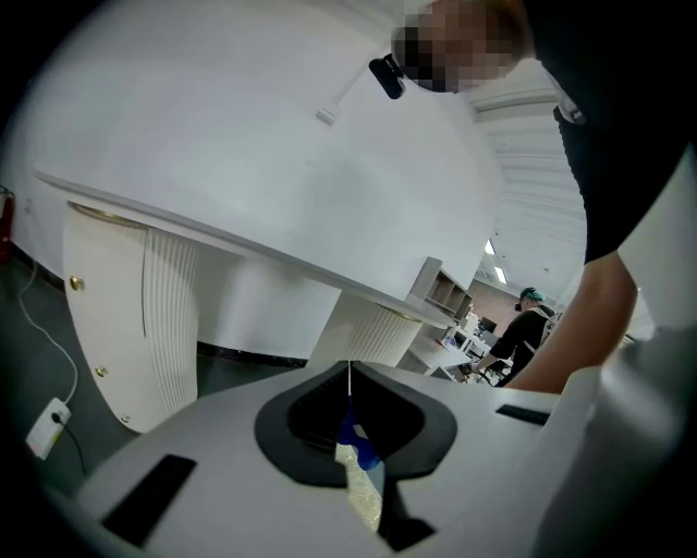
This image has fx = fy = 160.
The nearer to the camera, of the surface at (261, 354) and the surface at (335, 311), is the surface at (335, 311).
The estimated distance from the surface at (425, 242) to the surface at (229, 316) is 124 centimetres.
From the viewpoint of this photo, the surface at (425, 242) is 105 centimetres away.
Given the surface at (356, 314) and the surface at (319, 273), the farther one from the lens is the surface at (356, 314).
